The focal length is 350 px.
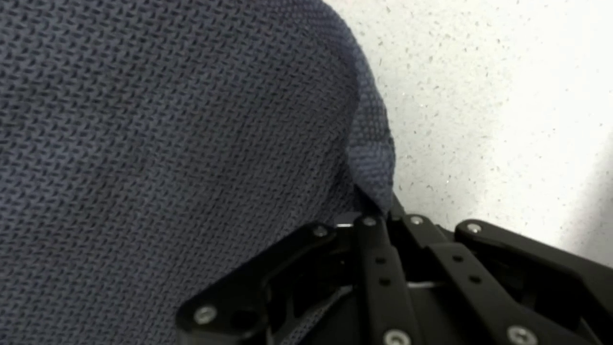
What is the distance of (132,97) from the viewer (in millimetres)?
153

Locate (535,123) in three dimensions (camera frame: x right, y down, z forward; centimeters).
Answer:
(15.0, -3.0, 23.2)

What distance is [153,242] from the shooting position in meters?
0.17

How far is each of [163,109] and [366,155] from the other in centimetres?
9.3

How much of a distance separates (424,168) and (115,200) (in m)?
0.17

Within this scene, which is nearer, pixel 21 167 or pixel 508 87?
pixel 21 167

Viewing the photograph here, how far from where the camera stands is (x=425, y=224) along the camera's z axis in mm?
125

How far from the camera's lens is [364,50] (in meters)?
0.19

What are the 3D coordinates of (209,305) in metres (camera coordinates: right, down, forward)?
(-0.025, 0.034, 0.088)

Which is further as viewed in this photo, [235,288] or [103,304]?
[103,304]

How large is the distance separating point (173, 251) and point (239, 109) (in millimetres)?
77

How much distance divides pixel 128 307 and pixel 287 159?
10.7 centimetres

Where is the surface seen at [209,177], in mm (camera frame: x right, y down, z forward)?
(-48, 4, 167)

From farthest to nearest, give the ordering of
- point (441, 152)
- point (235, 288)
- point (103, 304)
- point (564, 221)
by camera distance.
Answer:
1. point (564, 221)
2. point (441, 152)
3. point (103, 304)
4. point (235, 288)

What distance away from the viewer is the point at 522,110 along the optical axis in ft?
0.74

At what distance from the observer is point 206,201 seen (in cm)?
17.0

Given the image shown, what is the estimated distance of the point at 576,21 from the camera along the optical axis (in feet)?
0.73

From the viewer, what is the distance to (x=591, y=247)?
0.28 m

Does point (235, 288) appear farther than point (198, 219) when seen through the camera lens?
No

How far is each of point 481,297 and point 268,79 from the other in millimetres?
122

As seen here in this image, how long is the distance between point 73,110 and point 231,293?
0.11 m

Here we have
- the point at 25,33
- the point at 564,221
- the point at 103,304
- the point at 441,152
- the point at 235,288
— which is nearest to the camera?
the point at 235,288

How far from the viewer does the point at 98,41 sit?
0.14 meters
